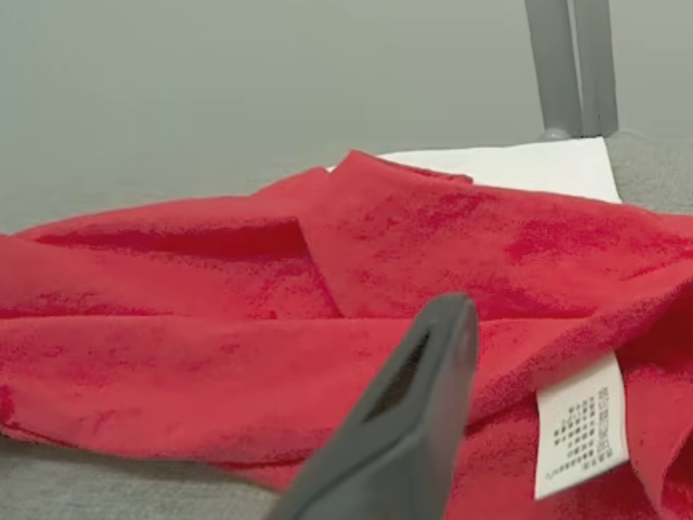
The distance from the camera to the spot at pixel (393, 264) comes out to 26.3cm.
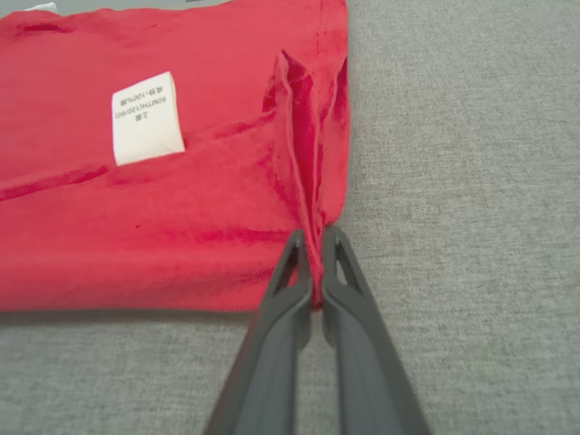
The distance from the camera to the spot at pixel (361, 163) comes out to 15.2cm.
